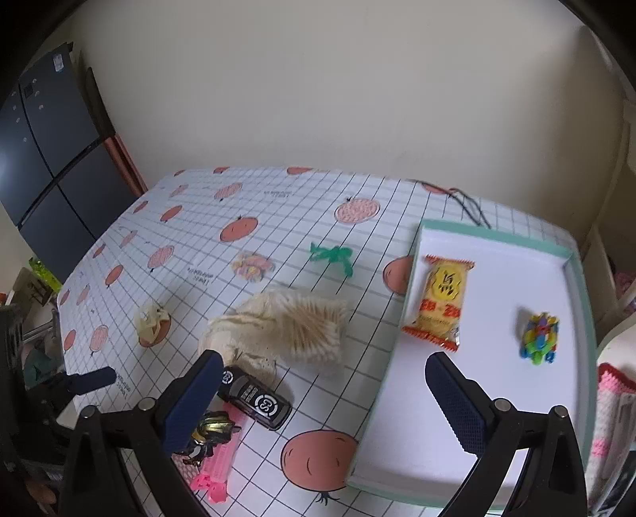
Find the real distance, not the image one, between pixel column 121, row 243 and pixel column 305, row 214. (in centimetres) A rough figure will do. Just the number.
56
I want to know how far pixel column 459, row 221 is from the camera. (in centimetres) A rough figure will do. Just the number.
31
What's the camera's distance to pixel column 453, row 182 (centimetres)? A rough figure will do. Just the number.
41
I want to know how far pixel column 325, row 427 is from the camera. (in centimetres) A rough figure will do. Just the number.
19
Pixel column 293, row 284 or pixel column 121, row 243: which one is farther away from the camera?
pixel column 121, row 243
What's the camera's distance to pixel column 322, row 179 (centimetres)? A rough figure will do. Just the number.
45
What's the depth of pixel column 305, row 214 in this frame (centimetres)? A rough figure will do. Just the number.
38
